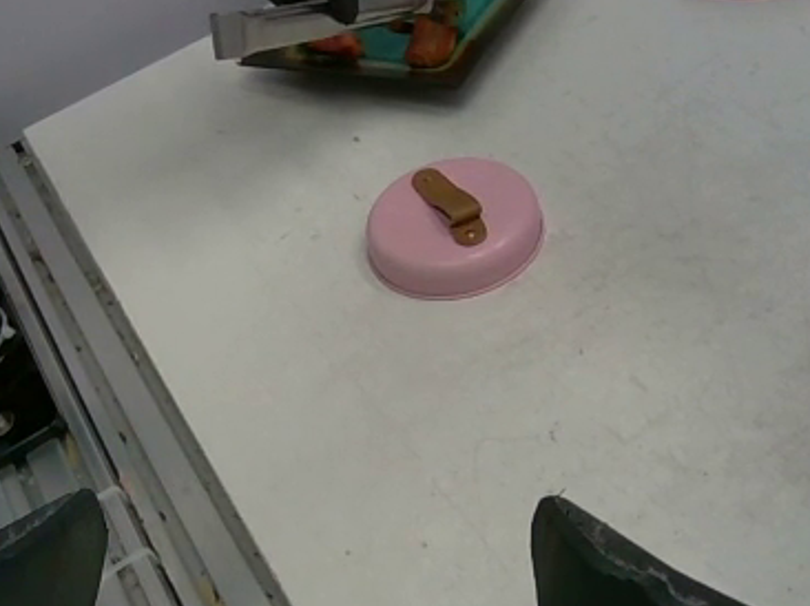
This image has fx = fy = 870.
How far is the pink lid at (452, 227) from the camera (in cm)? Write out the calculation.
True size ≈ 10.6 cm
Edges: (368, 227), (543, 227)
Size in the image = 543 - 368 = 175 px
Depth = focal length × true size / size in the image = 870 × 10.6 / 175 = 52.7 cm
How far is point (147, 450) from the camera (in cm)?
50.7
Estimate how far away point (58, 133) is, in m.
0.75
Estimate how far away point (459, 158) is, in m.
0.56
